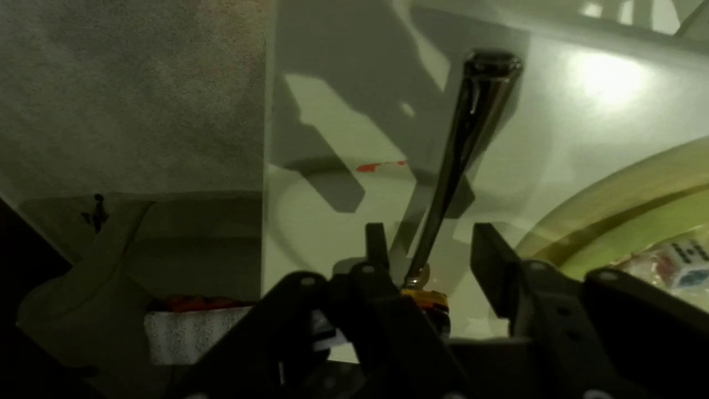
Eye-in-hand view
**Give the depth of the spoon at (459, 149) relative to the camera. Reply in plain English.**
It's about 15.1 centimetres away.

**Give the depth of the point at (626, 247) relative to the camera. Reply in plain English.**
17.5 centimetres.

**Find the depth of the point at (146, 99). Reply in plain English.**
149.1 centimetres, roughly.

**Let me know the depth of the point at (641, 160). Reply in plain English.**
15.7 centimetres or so.

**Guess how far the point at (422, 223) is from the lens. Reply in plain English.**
The depth is 18.6 centimetres.

